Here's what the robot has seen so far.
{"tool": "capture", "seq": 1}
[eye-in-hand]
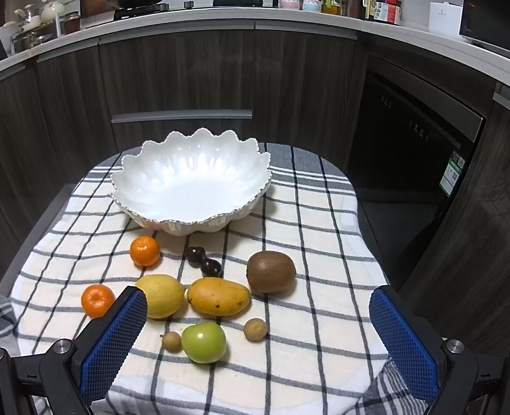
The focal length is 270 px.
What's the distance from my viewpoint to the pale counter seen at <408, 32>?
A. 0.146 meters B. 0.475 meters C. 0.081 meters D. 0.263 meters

B.

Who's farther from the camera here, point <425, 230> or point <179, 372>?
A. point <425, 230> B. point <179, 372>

A.

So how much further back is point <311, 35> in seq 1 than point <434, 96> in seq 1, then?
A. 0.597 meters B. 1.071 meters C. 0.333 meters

C.

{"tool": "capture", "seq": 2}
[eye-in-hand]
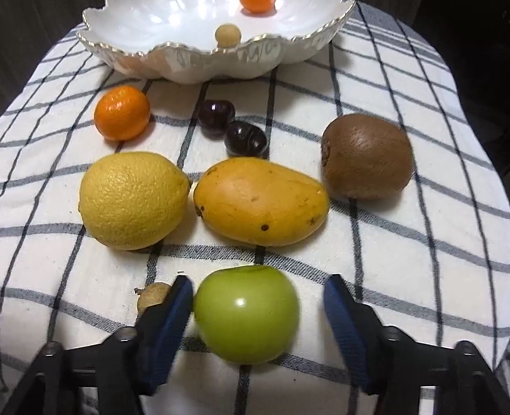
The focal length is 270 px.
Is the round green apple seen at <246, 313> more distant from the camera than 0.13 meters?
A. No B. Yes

A.

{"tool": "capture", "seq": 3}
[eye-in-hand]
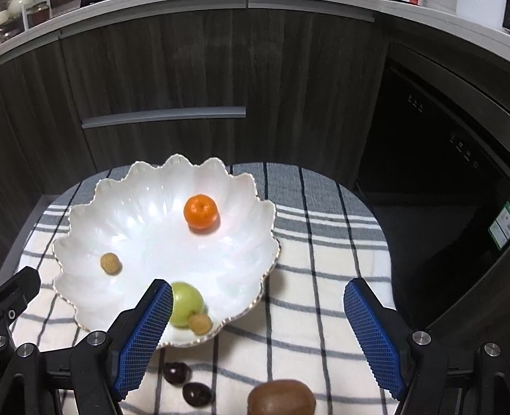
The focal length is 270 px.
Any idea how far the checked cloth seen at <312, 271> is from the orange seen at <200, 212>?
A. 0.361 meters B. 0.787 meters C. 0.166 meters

C.

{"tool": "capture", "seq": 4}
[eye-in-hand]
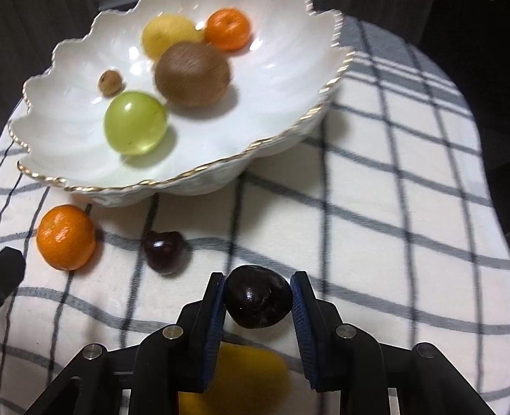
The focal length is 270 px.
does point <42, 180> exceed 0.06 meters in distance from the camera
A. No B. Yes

B.

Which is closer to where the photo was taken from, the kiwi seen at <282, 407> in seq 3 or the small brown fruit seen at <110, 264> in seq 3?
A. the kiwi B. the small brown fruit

A.

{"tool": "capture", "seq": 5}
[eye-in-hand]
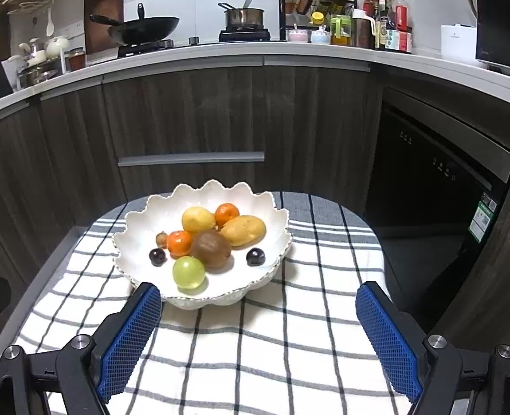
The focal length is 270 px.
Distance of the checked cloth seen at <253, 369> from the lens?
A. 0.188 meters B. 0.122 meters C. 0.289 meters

C.

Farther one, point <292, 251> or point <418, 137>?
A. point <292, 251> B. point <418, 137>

B.

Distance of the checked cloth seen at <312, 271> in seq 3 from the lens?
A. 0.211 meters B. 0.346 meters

B.

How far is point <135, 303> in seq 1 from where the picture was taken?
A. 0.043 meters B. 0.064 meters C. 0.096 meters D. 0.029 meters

C.

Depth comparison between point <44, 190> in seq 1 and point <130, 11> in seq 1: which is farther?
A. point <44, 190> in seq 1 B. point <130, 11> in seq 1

A.

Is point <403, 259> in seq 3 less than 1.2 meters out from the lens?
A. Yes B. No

A.

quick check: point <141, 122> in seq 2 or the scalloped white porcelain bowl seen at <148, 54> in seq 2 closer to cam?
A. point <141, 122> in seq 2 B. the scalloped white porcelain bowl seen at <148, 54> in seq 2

B.

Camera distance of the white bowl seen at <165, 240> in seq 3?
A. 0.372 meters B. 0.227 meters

A.

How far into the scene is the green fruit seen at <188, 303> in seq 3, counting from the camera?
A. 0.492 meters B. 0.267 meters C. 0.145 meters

B.

